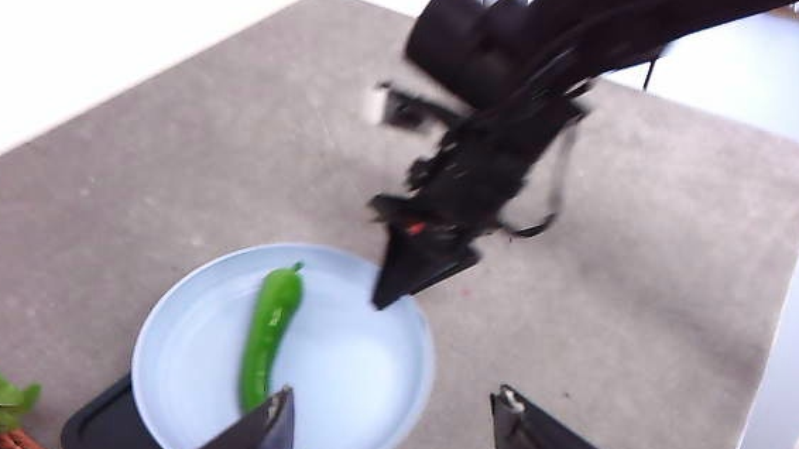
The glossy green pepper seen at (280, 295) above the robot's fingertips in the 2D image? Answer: Yes.
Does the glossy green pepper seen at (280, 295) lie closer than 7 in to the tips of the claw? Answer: No.
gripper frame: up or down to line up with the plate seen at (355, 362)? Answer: Down.
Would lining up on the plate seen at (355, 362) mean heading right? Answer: No.
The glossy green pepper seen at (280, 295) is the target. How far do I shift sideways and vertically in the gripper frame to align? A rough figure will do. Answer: 10 cm left, 13 cm down.
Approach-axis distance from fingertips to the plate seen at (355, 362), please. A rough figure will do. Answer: 35 cm forward.
